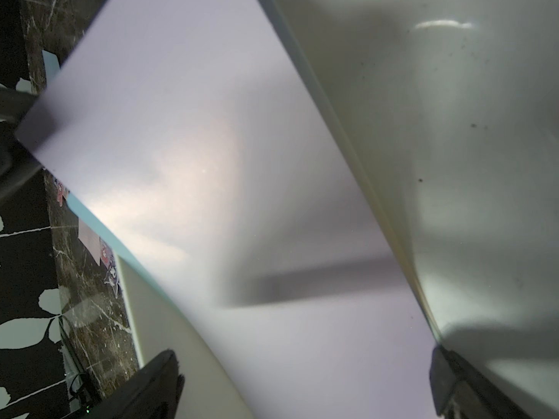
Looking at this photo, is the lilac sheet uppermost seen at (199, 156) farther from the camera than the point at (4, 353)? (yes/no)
No
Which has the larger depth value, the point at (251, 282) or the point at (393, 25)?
The point at (251, 282)
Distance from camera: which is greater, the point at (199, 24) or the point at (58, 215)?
The point at (58, 215)
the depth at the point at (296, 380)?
123 mm
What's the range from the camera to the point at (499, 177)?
74 mm
